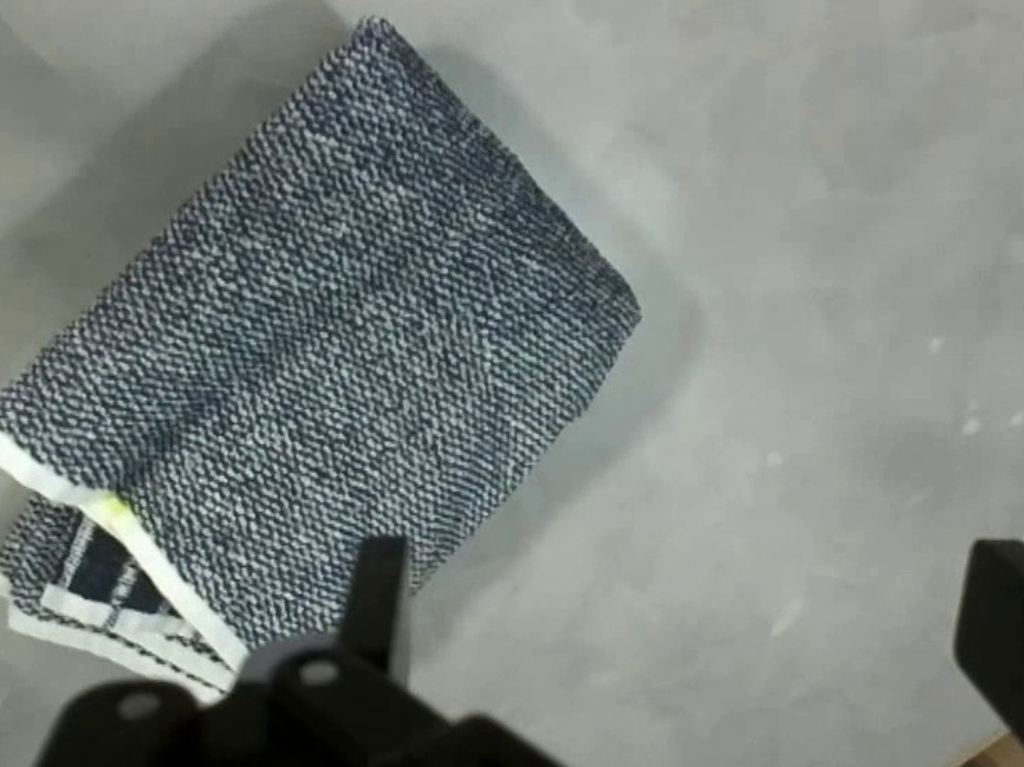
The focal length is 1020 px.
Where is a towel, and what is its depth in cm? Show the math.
Location: (325, 372)
Edges: (137, 564), (523, 167)
Span in pixels = sqrt((523 - 137)**2 + (564 - 167)**2) = 554 px
Actual span ~ 17.6 cm
Distance = focal length * actual span / span in pixels = 1020 * 17.6 / 554 = 32.4 cm
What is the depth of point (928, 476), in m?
0.504
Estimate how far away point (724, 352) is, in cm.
43.9
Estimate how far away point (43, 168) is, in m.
0.330
